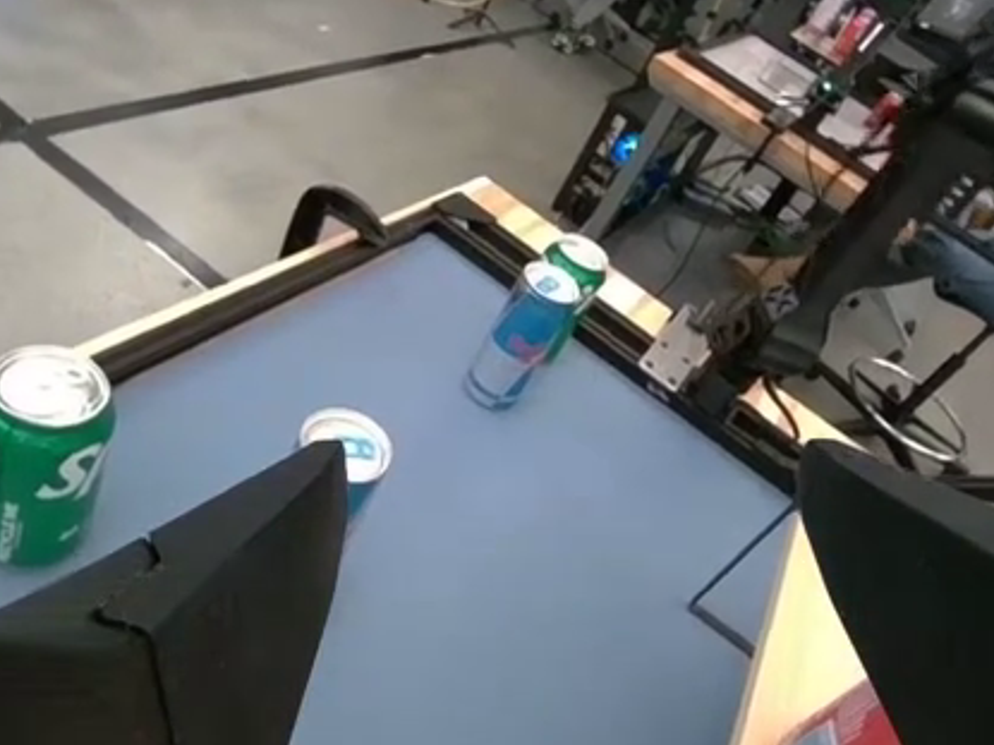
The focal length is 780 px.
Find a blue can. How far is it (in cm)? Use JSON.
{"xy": [540, 307], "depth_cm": 64.7}
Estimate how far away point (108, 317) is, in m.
1.60
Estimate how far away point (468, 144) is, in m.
2.85
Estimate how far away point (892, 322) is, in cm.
311.6
